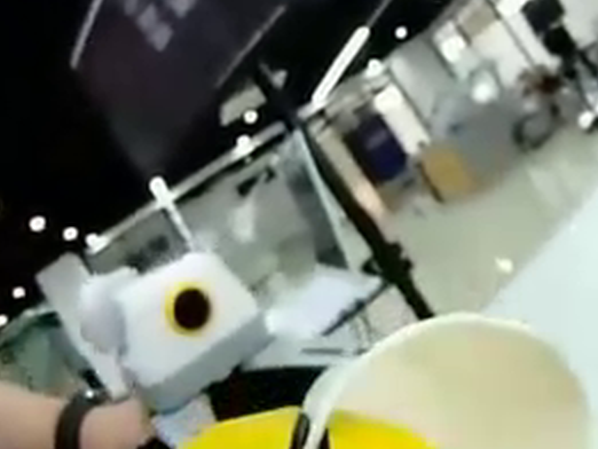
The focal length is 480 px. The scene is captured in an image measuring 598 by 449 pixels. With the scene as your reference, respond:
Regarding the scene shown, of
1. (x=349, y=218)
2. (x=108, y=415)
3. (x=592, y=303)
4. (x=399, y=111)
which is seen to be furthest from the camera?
(x=399, y=111)

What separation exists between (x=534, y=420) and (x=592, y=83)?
572.7 cm

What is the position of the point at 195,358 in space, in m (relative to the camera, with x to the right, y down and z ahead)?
(-0.051, 0.066, 0.230)

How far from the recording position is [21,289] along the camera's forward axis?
630.7cm

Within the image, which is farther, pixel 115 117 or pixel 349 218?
pixel 115 117

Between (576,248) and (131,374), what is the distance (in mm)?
710

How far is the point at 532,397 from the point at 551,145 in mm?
5841

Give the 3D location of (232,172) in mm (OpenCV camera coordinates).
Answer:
(-933, -721, 6780)

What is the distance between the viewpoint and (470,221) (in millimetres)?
4690

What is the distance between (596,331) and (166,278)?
48.4cm

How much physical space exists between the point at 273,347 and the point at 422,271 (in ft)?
13.79

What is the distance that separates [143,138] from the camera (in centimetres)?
94.7

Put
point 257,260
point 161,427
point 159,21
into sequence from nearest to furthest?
point 161,427 → point 159,21 → point 257,260

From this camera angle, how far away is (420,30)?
6.03m

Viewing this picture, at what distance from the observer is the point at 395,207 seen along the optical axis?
627.7 cm

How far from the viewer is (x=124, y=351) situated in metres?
0.23

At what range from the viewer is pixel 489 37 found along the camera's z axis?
533.4 cm

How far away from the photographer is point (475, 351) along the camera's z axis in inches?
5.03

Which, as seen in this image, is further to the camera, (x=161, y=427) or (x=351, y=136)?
(x=351, y=136)

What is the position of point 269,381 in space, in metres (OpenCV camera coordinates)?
(-0.016, 0.083, 0.247)

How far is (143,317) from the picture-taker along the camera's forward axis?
0.743 ft

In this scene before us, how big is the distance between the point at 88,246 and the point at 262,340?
22.258ft

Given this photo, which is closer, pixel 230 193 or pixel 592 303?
pixel 592 303
